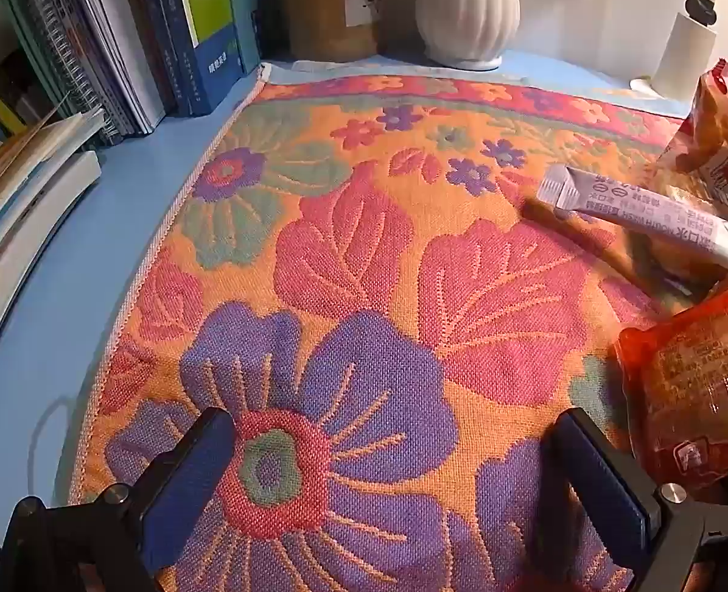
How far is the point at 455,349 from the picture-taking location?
119mm

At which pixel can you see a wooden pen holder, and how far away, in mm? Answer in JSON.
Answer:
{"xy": [333, 7], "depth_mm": 256}

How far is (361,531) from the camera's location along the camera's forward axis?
8.8 centimetres

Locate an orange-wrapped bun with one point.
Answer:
[722,379]

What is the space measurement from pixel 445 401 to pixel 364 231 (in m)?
0.08

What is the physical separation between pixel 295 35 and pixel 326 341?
1.032ft

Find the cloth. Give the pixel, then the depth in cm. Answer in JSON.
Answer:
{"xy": [363, 263], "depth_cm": 14.1}

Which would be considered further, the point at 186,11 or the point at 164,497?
the point at 186,11

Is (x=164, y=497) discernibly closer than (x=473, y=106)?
Yes

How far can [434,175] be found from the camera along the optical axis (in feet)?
0.56

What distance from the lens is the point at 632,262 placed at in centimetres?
13.7

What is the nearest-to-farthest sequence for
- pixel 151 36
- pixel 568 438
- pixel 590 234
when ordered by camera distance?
pixel 568 438, pixel 590 234, pixel 151 36

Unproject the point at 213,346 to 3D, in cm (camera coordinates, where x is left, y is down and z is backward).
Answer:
(5.3, 1.7, -12.3)

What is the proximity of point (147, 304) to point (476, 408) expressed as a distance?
12.8 cm

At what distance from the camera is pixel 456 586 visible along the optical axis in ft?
0.25

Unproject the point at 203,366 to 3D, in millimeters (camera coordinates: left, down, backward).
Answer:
(55, 24, -118)

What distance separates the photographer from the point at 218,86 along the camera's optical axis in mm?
259

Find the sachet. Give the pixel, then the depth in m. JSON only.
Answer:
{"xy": [661, 220], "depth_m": 0.111}

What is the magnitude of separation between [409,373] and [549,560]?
7.4cm

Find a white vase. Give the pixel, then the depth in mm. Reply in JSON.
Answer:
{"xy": [466, 0], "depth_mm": 222}

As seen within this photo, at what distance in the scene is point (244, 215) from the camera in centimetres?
16.0

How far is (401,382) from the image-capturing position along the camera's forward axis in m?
0.11
